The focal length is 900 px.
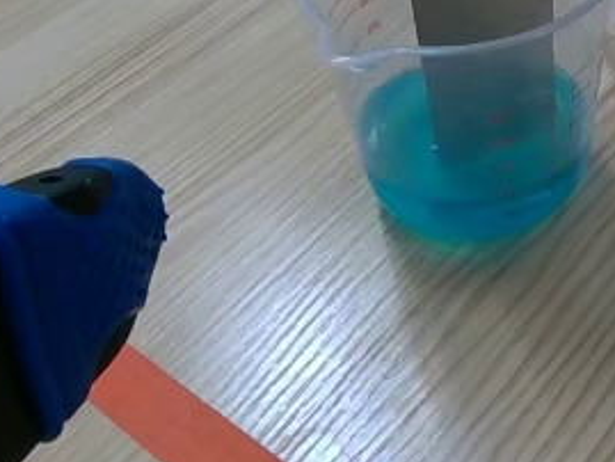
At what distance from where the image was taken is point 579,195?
29.3cm

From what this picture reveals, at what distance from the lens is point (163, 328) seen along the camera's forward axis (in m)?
0.294

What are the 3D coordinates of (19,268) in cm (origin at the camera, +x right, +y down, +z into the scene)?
(-2.7, 0.3, 9.1)

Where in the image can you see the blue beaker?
(469, 83)

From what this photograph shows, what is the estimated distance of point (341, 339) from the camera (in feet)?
0.904

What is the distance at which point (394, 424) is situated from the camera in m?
0.252

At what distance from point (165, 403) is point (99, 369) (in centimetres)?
16.9

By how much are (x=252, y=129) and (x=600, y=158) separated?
0.133 metres

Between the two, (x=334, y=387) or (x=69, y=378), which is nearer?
(x=69, y=378)

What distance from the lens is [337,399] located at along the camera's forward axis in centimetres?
26.1

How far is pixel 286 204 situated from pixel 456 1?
0.344 ft

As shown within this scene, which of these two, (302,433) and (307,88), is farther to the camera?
(307,88)

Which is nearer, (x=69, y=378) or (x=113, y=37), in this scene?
(x=69, y=378)

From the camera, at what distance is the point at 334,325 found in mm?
280

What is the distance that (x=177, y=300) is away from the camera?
30.0 cm

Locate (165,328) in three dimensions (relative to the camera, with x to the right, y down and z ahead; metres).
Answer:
(-0.043, 0.030, 0.294)

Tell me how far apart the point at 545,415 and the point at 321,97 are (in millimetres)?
166

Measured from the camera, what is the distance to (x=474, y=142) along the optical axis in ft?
0.842
